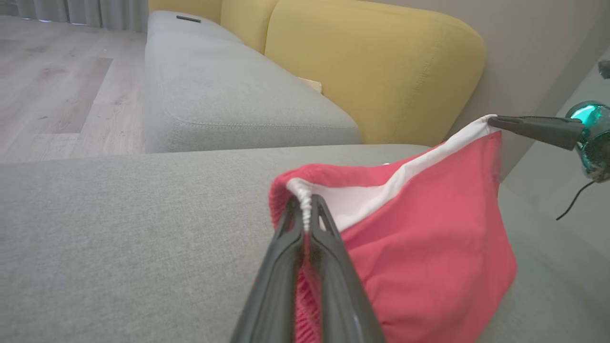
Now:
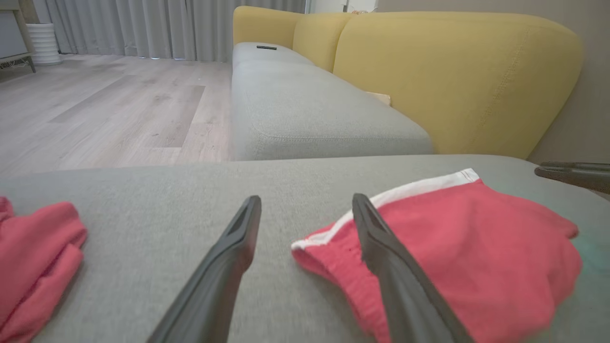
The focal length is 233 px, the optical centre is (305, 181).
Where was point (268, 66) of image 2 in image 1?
[189, 41]
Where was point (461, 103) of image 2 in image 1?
[385, 94]
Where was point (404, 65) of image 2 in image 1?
[335, 52]
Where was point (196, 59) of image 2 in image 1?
[101, 25]
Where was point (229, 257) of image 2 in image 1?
on the gripper
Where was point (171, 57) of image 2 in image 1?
[68, 21]
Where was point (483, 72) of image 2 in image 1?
[405, 65]
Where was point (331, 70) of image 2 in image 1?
[263, 51]
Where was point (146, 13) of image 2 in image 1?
out of view
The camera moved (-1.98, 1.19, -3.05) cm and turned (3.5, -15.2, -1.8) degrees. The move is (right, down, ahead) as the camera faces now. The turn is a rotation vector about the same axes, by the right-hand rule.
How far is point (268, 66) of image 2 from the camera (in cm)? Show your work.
Same point in image 1: (189, 41)
Lens distortion: small
Without the rotation = (189, 41) rotated by (-3.5, 15.2, 1.8) degrees = (265, 68)
Disparity in x = 265 - 268 = -3 px, too small to triangulate
Depth by eye ≈ 112.3 cm
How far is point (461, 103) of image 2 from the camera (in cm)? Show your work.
Same point in image 1: (385, 94)
Lens distortion: small
Without the rotation = (385, 94) rotated by (-3.5, 15.2, 1.8) degrees = (463, 103)
Disparity in x = 463 - 461 = 2 px, too small to triangulate
Depth by eye ≈ 65.8 cm
